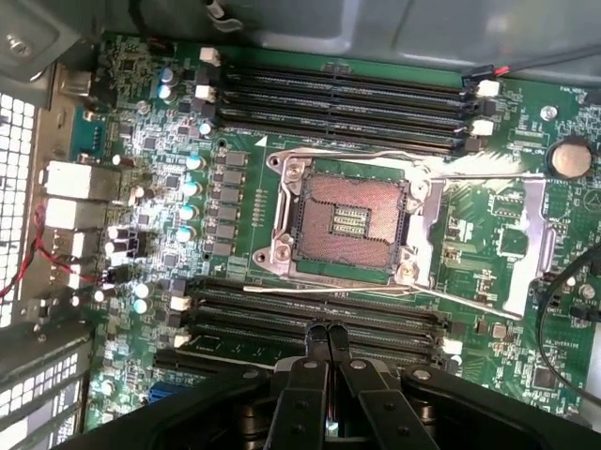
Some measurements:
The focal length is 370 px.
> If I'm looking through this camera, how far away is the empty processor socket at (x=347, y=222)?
Around 21.0 cm.
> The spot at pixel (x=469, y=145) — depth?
Depth: 18.7 cm.
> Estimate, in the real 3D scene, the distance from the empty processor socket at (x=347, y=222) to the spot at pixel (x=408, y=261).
~4.0 cm
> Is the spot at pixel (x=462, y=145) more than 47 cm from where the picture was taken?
no
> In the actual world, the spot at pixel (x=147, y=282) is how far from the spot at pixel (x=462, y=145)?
19.1 cm
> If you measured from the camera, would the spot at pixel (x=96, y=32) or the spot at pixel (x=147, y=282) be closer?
The spot at pixel (x=96, y=32) is in front.
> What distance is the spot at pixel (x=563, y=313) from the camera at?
20.3 cm from the camera.
